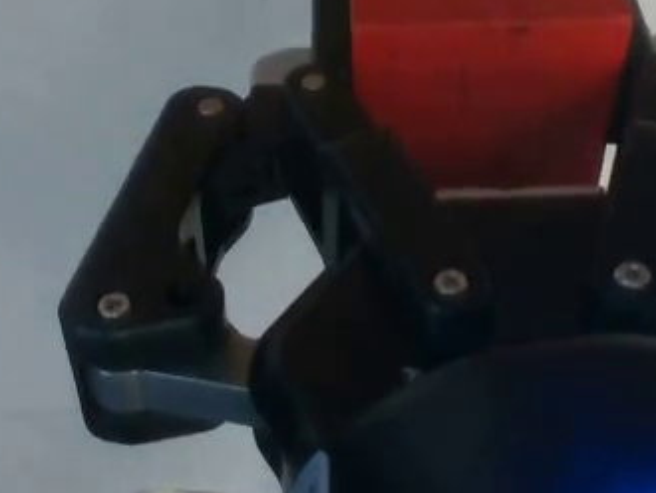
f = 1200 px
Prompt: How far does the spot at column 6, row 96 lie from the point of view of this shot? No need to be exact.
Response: approximately 47 cm

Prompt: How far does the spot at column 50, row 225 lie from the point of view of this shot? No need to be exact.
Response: approximately 53 cm

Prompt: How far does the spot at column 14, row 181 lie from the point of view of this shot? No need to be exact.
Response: approximately 51 cm

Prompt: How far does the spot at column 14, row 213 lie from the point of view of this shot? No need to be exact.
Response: approximately 52 cm

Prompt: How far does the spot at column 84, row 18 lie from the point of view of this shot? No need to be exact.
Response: approximately 44 cm

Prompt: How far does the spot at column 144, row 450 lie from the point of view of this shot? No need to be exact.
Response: approximately 67 cm

